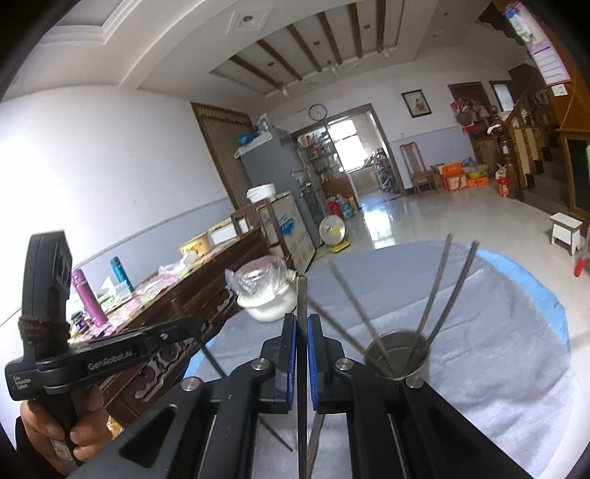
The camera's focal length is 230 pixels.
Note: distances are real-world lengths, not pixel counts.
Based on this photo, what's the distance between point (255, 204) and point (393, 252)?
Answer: Roughly 1.31 meters in a straight line.
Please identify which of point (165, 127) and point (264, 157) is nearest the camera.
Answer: Point (165, 127) is nearer.
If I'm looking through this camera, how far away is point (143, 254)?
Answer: Approximately 1.44 meters.
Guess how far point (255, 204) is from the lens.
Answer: 1.75 meters.
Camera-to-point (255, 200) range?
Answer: Point (255, 200) sits about 2.44 meters away.
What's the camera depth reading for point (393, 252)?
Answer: Roughly 0.70 meters.
